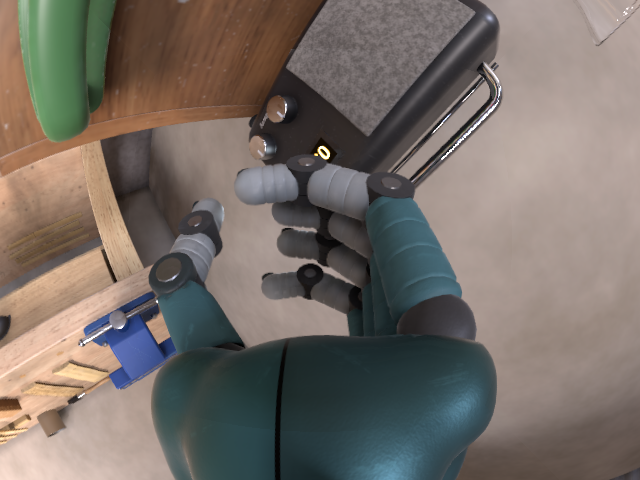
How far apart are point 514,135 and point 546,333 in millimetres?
314

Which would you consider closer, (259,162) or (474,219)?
(474,219)

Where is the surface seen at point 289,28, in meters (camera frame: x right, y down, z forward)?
(-0.029, -0.204, 0.172)

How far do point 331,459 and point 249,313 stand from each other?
873 millimetres

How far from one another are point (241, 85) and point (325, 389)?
26.2cm

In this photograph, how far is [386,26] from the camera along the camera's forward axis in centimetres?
12.5

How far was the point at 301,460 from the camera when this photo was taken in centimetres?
2.1

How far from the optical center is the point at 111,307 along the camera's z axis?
314 millimetres

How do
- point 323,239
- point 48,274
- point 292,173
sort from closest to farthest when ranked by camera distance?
point 292,173 < point 323,239 < point 48,274

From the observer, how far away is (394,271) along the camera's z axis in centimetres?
5.7

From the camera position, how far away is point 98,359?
0.391 m

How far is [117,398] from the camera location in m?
0.558

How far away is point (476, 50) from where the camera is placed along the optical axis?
4.18 inches

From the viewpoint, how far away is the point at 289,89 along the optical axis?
19.7cm

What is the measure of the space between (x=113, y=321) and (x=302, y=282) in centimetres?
32.4

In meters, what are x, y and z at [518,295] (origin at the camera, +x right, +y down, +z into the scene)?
(0.302, 0.084, 0.279)

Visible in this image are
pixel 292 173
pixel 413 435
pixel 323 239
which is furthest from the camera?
pixel 323 239

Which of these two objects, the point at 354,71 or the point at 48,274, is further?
the point at 48,274

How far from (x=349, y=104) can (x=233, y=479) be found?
20.7cm

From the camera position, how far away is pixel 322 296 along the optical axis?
134 millimetres

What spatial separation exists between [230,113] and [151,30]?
13.6 centimetres

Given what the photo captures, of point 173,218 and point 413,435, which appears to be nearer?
point 413,435

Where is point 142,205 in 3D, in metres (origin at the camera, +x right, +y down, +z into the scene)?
(-0.941, -0.183, 1.050)
